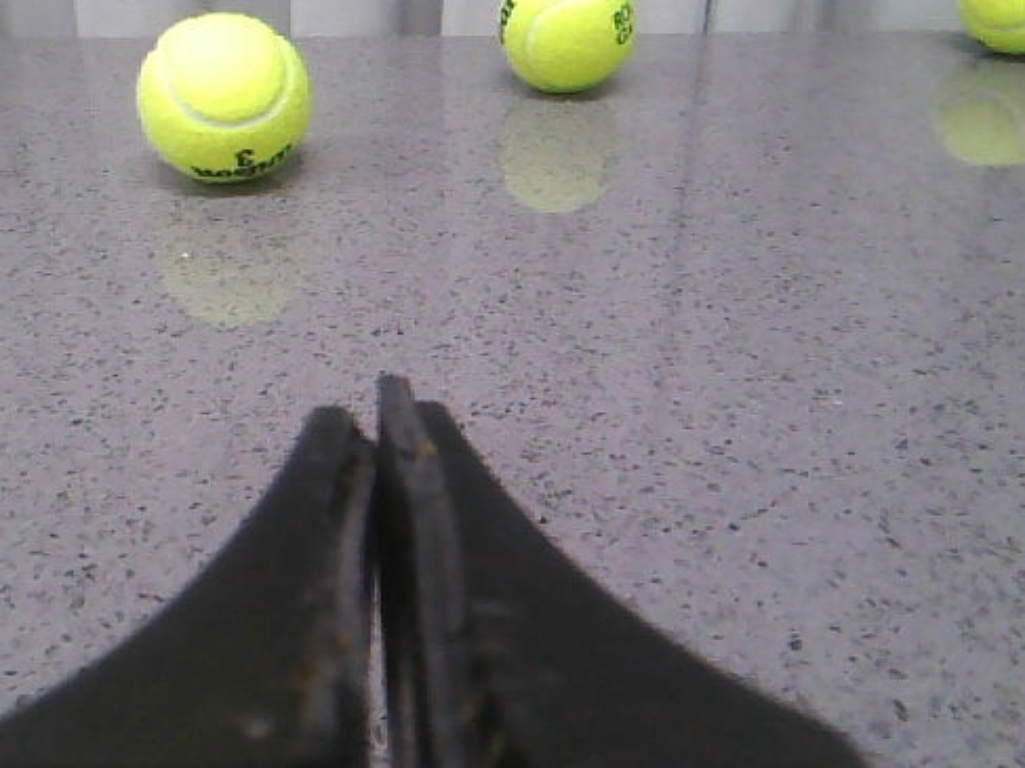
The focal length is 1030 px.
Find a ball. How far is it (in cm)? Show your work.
Pixel: (224, 95)
Edge pixels: (137, 98), (310, 98)
Span in pixels = 310 − 137 = 173 px
Physical span ≈ 6.6 cm
Distance = focal length × physical span / span in pixels = 1030 × 6.6 / 173 = 39.3 cm
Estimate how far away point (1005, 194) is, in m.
0.393
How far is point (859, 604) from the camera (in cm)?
20.8
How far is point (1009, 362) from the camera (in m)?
0.287
